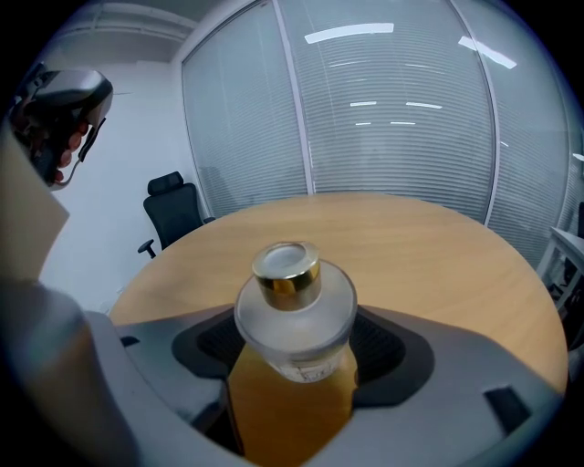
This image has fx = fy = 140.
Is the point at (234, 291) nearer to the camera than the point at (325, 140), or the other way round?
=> The point at (234, 291).
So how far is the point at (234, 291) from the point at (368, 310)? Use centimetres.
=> 16.6 cm.
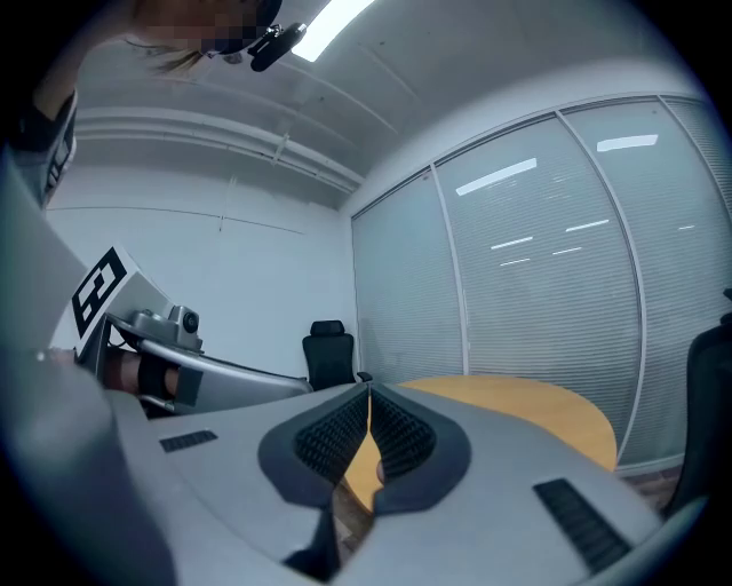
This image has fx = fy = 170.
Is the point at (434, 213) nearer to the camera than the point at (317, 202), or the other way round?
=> The point at (434, 213).
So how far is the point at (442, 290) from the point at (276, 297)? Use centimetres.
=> 149.0 cm.
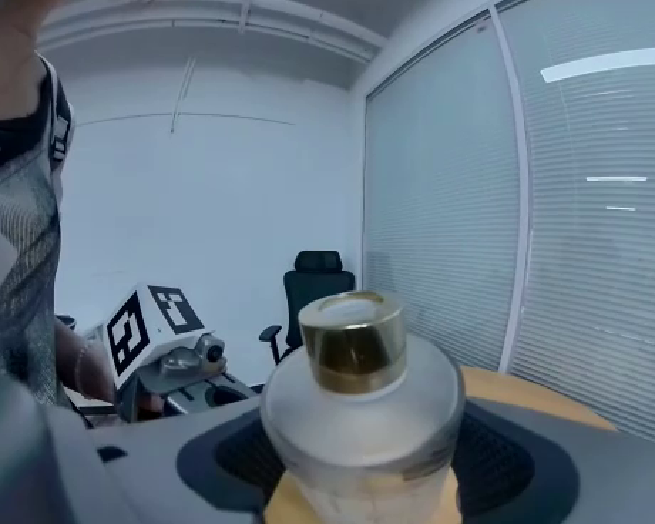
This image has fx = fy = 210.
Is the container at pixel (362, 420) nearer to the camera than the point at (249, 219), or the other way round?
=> The container at pixel (362, 420).
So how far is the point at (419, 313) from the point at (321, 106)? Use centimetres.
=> 180.0 cm.
